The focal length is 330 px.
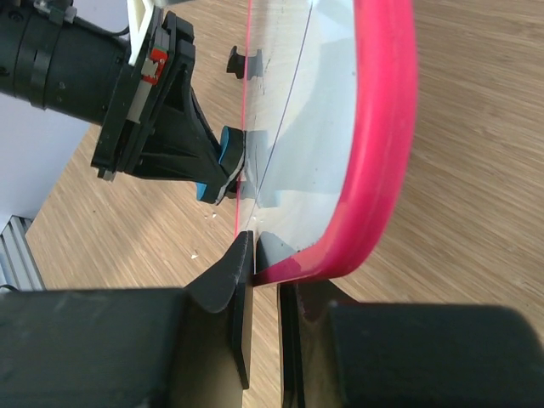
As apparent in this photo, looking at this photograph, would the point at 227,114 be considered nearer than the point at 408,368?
No

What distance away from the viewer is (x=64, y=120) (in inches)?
22.59

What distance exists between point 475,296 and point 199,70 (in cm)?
39.1

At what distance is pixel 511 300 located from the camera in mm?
210

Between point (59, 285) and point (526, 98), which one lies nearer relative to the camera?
point (526, 98)

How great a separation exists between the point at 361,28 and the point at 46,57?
0.183 metres

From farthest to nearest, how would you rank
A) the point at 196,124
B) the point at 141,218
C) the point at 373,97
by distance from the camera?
the point at 141,218, the point at 196,124, the point at 373,97

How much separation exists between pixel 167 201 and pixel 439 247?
29.7 centimetres

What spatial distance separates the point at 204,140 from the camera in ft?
0.794

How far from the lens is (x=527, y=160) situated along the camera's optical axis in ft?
0.733

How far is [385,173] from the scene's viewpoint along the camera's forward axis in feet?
0.188

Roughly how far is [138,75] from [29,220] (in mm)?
603

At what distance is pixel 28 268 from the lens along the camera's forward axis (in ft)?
1.749

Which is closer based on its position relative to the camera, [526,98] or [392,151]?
[392,151]

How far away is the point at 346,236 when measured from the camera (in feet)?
0.205

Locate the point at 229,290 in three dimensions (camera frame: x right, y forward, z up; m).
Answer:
(-0.011, 0.079, -0.021)

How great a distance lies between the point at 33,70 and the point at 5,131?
0.476 metres

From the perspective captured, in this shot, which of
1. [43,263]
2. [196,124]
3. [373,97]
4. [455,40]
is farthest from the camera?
[43,263]

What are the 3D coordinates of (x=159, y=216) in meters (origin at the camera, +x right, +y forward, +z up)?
(-0.137, 0.401, -0.015)

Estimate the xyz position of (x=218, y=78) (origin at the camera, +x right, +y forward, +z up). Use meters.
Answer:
(-0.067, 0.407, 0.153)

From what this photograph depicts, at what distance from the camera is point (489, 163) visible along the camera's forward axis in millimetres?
234

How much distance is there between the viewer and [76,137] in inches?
23.65

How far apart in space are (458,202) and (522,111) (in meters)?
0.077
